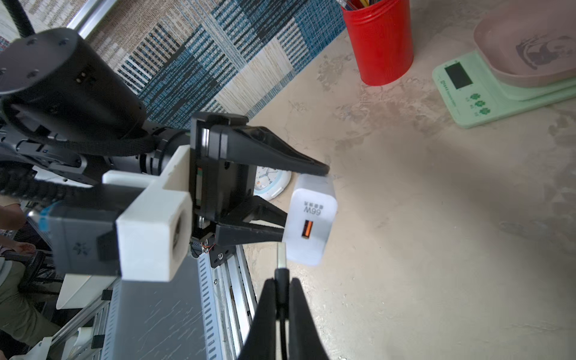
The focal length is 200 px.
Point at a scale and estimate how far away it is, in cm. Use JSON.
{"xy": [481, 100], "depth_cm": 30.1}
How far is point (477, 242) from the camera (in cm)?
25.5
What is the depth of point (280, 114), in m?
0.59
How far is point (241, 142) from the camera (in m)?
0.15
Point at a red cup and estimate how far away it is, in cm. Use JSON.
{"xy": [379, 24], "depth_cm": 34.3}
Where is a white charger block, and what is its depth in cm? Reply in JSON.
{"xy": [313, 203], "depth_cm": 12.6}
